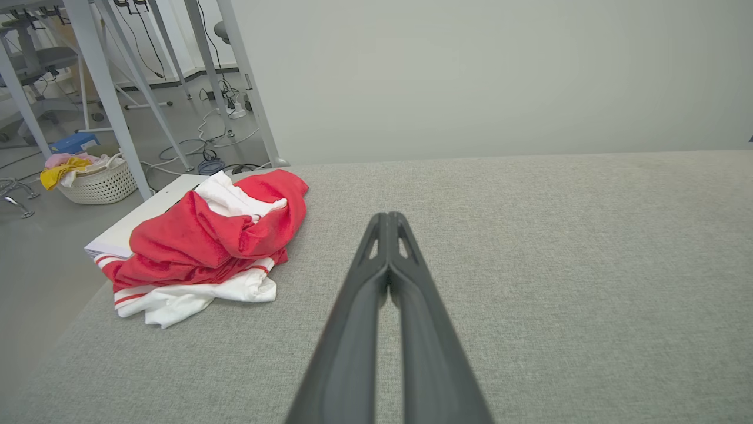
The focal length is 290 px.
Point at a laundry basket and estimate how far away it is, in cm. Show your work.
Position in the image: (100, 187)
Opposite edges: (91, 173), (106, 203)
Size in pixels = sqrt((106 - 91)^2 + (203 - 173)^2) = 34 px
Real size: about 12.5 cm
Distance from the camera = focal length * real size / size in pixels = 290 * 12.5 / 34 = 106.6 cm
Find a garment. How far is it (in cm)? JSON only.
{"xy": [200, 248], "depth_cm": 24.5}
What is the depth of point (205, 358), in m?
0.231
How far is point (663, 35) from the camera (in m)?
0.502
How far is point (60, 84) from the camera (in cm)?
208.8
